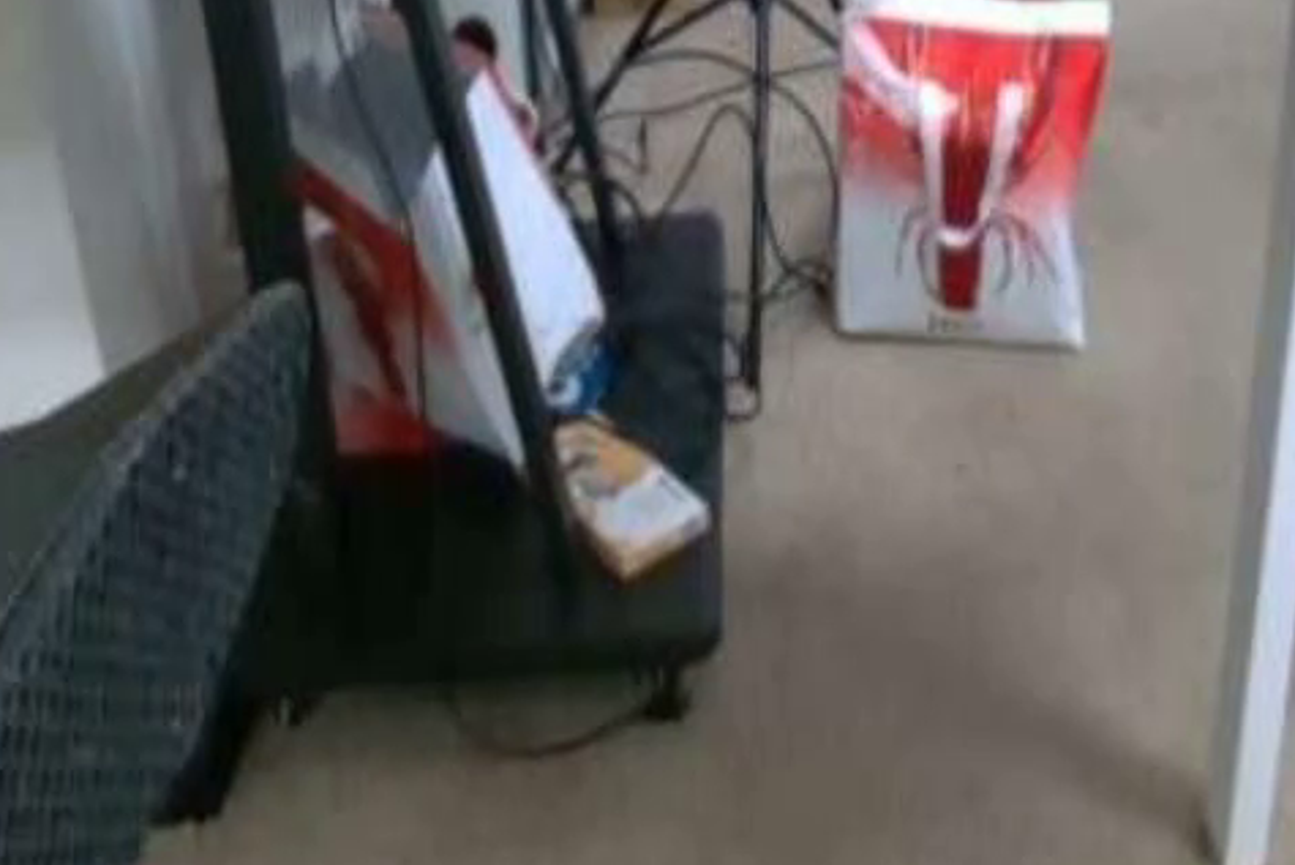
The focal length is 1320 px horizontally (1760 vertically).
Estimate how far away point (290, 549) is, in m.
1.152
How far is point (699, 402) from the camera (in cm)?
130.8
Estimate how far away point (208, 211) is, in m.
1.106
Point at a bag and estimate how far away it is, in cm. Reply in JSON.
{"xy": [969, 99], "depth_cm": 143.7}
